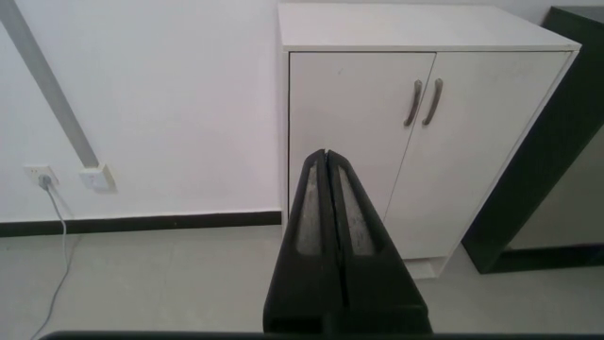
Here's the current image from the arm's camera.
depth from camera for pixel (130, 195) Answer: Approximately 1.178m.
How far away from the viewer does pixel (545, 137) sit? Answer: Approximately 0.883m.
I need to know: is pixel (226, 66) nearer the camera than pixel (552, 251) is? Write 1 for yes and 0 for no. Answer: 1
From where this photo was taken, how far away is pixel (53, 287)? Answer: Approximately 1.116m.
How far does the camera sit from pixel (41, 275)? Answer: Approximately 1.145m.
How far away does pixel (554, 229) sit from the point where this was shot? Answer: Approximately 1.077m.
